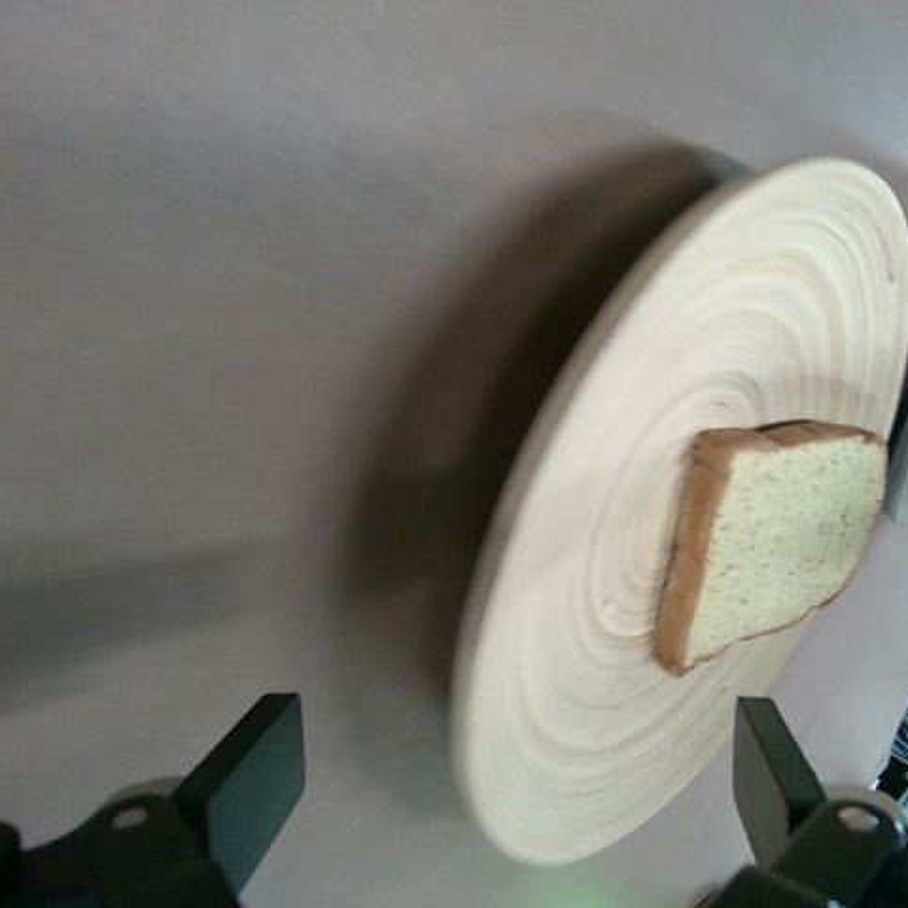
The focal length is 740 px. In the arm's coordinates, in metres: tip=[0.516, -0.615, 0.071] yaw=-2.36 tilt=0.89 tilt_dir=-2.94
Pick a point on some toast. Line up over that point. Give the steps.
Toast: at (776, 538)
Spot straight below the gripper: (340, 594)
Gap right in the picture ≈ 0.200 m
Gap up in the picture ≈ -0.073 m (measured in the arm's xy plane; from this camera angle, the point appears above the landing spot)
Picture right, in the arm's axes = (cos(yaw), sin(yaw)) = (cos(-2.36), sin(-2.36)) = (-0.710, -0.704)
Picture up, in the arm's axes = (-sin(yaw), cos(yaw)) = (0.704, -0.710)
Move = gap right × picture right + gap up × picture up = 0.200 × (-0.710, -0.704) + (-0.073) × (0.704, -0.710) = (-0.193, -0.089) m
New position = tip + move = (0.516, -0.615) + (-0.193, -0.089) = (0.323, -0.704) m
Distance to move = √((-0.193)² + (-0.089)²) = 0.213 m
Lined up before moving (within 0.02 m)? 0.213 ≥ 0.02, so no
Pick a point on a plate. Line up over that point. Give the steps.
Plate: at (577, 757)
Spot straight below the gripper: (340, 594)
Gap right in the picture ≈ 0.070 m
Gap up in the picture ≈ -0.115 m
Picture right, in the arm's axes = (cos(yaw), sin(yaw)) = (cos(-2.36), sin(-2.36)) = (-0.710, -0.704)
Picture up, in the arm's axes = (-sin(yaw), cos(yaw)) = (0.704, -0.710)
Move = gap right × picture right + gap up × picture up = 0.070 × (-0.710, -0.704) + (-0.115) × (0.704, -0.710) = (-0.131, 0.032) m
New position = tip + move = (0.516, -0.615) + (-0.131, 0.032) = (0.385, -0.583) m
Distance to move = √((-0.131)² + 0.032²) = 0.135 m
Lined up before moving (within 0.02 m)? 0.135 ≥ 0.02, so no
